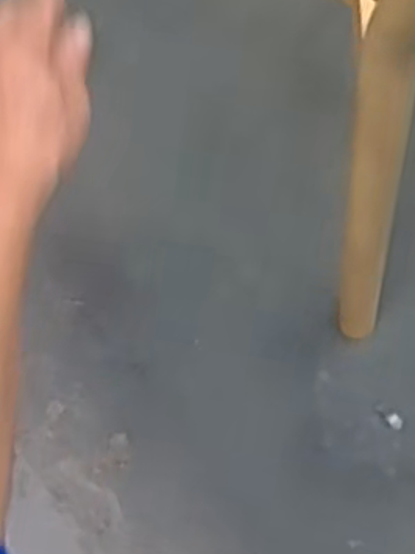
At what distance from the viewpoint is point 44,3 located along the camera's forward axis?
603 mm

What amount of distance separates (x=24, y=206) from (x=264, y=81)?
0.467 meters

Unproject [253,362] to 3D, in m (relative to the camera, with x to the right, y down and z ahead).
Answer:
(0.051, 0.096, 1.027)

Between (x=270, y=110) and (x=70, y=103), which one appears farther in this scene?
(x=270, y=110)

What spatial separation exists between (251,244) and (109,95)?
0.710 feet

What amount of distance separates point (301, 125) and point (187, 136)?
119 mm

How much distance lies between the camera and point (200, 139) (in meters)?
0.991

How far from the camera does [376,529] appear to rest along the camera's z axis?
997 millimetres

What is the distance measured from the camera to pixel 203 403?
3.389 feet

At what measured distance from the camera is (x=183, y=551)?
1019 millimetres

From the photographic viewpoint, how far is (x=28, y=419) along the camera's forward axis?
108.4cm

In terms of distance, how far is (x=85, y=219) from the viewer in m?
1.035

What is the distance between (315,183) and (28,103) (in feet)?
1.572

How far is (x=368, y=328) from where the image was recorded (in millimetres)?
1010

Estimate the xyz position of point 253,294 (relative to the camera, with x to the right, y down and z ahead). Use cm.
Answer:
(5.0, 2.0, 102.0)

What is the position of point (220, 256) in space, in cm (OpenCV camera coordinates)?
(1.4, -2.1, 102.0)

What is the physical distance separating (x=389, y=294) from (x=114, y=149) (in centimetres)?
33.4

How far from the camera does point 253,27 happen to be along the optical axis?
0.945 metres

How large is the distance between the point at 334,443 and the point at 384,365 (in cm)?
10.2
